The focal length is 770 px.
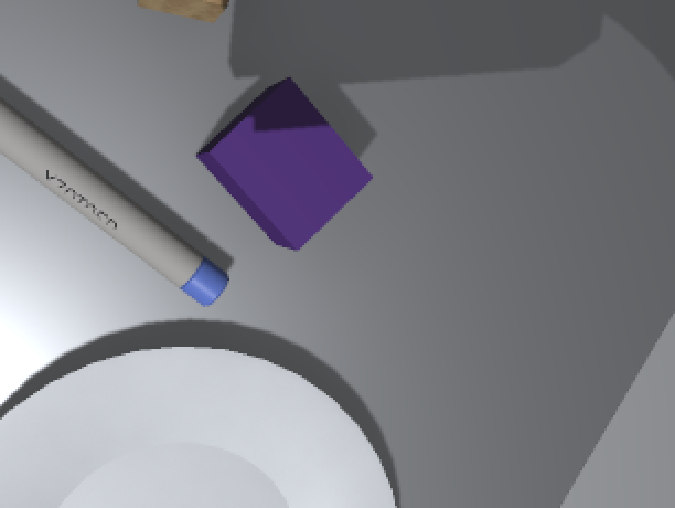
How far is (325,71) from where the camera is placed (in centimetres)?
30.6

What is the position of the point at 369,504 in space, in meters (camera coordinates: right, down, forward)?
(0.013, 0.103, 0.314)

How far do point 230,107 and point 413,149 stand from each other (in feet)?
0.255

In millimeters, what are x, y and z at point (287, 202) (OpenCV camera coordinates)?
(-18, -18, 273)

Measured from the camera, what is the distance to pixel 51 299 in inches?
10.96

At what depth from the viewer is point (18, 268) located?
0.273 metres

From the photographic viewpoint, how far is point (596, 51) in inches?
13.59

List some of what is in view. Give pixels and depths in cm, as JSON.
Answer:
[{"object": "block", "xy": [285, 164], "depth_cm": 27.1}, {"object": "marker", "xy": [78, 184], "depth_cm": 26.4}]

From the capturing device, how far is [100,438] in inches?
11.01

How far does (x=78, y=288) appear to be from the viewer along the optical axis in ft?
0.922

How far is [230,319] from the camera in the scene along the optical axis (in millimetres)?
302

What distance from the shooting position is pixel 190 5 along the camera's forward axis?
0.881 ft
